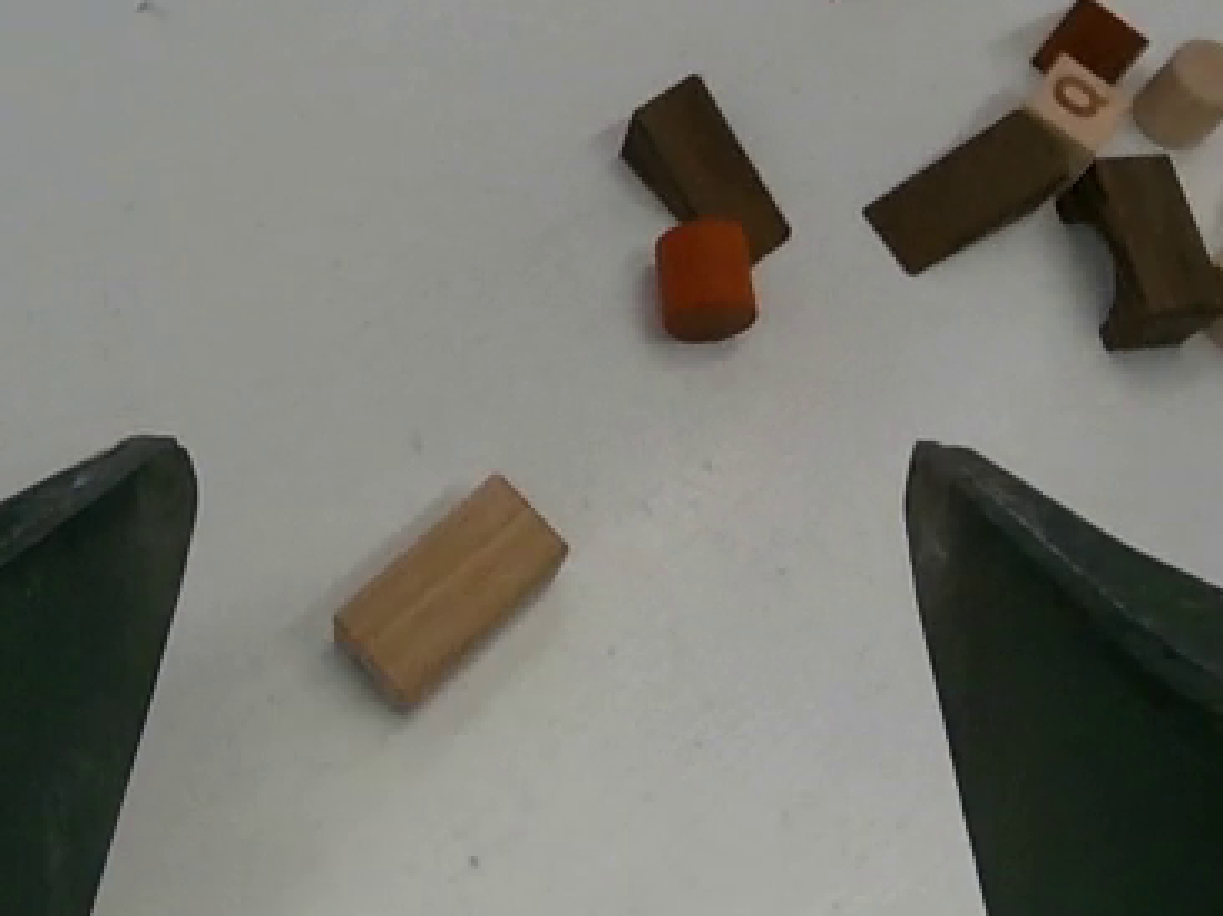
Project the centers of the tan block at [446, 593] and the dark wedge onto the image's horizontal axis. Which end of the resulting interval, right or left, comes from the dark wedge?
right

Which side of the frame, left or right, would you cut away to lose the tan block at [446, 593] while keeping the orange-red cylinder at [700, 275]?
left

